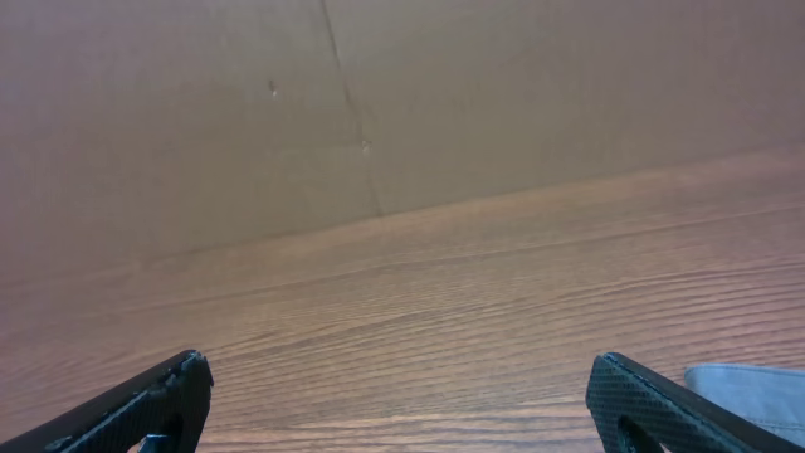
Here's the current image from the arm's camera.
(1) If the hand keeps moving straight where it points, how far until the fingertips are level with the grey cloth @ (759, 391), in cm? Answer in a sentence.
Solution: The axial distance from the jaws to the grey cloth @ (759, 391) is 10.9 centimetres.
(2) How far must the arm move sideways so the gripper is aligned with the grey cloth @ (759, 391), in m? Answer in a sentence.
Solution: Compared with the fingertips, the grey cloth @ (759, 391) sits off to the side by 0.215 metres right.
